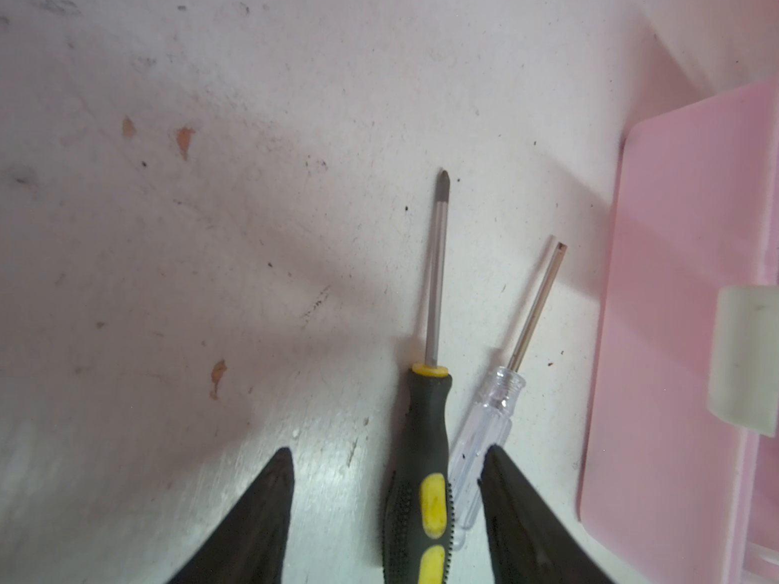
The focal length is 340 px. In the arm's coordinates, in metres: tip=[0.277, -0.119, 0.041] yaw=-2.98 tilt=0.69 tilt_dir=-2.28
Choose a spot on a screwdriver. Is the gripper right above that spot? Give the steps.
Screwdriver: pixel (417, 512)
Where the gripper would land: (333, 425)
Error right in the picture ≈ 0.022 m
Error up in the picture ≈ -0.027 m
Picture right, in the arm's axes = (cos(yaw), sin(yaw)) = (cos(-2.98), sin(-2.98)) = (-0.987, -0.161)
Picture up, in the arm's axes = (-sin(yaw), cos(yaw)) = (0.161, -0.987)
Move = error right · picture right + error up · picture up = 0.022 · (-0.987, -0.161) + (-0.027) · (0.161, -0.987) = (-0.026, 0.023) m
Goal = tip + move = (0.277, -0.119) + (-0.026, 0.023) = (0.251, -0.096) m
Distance to move = √((-0.026)² + 0.023²) = 0.035 m
Lined up (within 0.02 m)? 0.035 ≥ 0.02, so no
